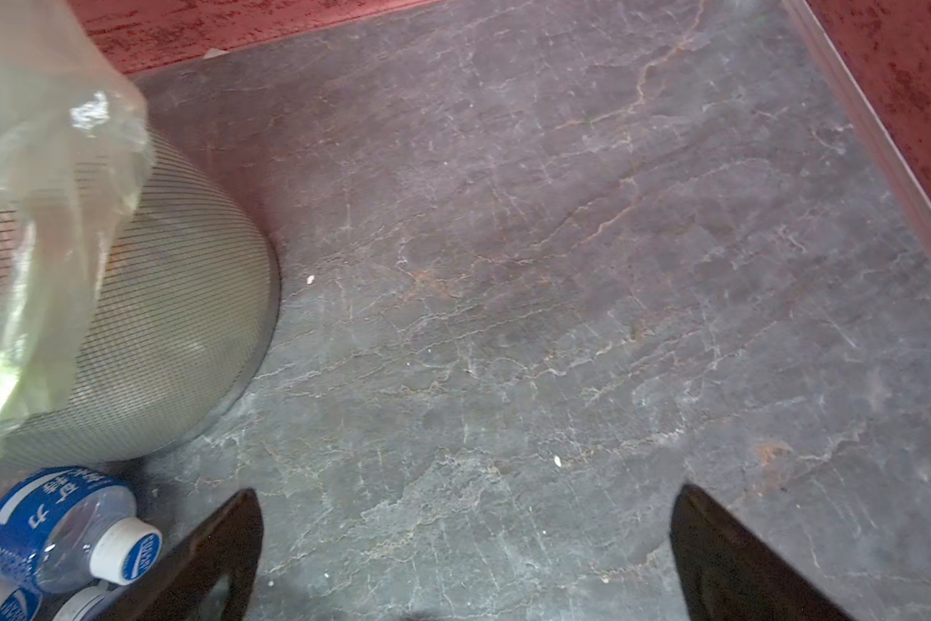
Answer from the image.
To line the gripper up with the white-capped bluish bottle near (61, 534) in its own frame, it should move 238 mm to the left and 159 mm down.
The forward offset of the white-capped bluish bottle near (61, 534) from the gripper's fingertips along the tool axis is 101 mm.
